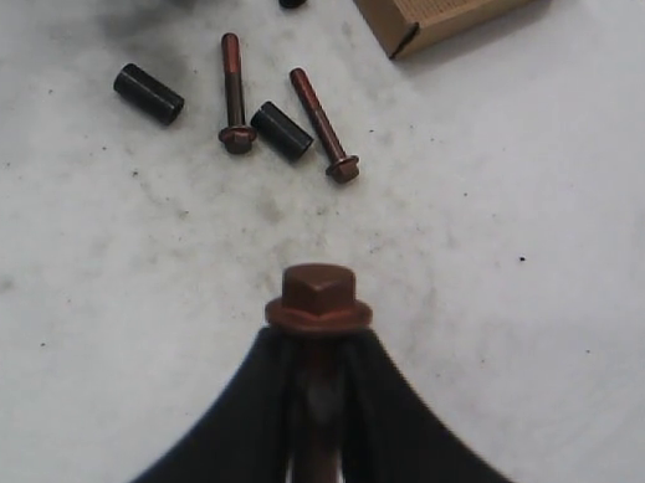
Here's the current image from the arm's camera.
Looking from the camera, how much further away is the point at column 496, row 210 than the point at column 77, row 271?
about 67 mm
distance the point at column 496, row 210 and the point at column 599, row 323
about 89 mm
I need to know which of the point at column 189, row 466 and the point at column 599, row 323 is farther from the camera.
the point at column 599, row 323
